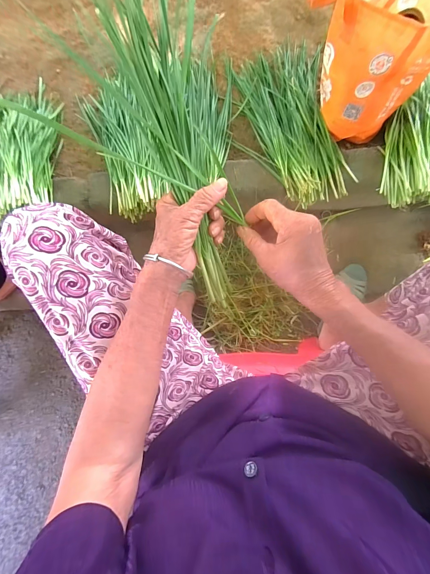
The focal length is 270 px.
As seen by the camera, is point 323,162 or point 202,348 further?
point 323,162

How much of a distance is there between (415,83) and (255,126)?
0.328 m

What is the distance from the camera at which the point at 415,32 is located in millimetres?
421

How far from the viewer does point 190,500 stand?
0.234m

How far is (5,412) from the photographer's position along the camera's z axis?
814mm

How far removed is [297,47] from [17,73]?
808 millimetres

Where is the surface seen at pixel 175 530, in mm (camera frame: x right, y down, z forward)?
(-32, 199, 222)

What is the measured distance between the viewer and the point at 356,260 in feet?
2.583

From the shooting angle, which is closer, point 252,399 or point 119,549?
point 119,549

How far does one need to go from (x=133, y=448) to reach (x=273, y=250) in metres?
0.256

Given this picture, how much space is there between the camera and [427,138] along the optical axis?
0.588 m

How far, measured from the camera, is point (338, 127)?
61.3 centimetres

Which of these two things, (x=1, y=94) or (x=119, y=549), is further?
(x=1, y=94)

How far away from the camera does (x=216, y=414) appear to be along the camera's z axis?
1.042ft

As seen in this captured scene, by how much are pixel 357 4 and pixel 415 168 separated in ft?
1.052

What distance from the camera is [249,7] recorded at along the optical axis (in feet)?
2.426

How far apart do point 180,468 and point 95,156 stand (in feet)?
2.566

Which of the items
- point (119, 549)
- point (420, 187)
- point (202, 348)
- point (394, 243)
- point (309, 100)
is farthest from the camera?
point (394, 243)

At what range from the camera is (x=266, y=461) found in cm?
24.7

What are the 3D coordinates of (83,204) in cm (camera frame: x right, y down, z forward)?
(-34.6, -21.7, 71.3)

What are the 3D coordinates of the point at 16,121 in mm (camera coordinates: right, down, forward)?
(-530, -442, 724)

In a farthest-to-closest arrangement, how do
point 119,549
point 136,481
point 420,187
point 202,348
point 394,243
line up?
1. point 394,243
2. point 420,187
3. point 202,348
4. point 136,481
5. point 119,549

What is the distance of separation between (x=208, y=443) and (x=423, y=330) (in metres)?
0.262
